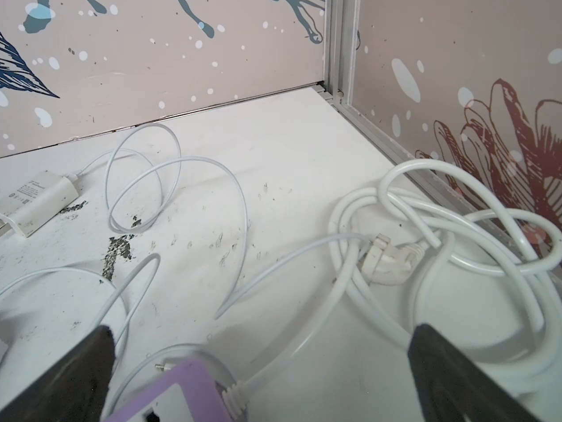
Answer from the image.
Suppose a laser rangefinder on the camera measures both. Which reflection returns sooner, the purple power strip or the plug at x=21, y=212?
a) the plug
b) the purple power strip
b) the purple power strip

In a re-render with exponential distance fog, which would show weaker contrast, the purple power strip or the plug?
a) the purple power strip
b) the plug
b) the plug

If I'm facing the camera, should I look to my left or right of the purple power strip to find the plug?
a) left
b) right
b) right

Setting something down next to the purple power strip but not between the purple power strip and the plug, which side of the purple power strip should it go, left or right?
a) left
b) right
b) right

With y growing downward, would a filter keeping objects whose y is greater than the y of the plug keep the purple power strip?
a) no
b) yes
b) yes

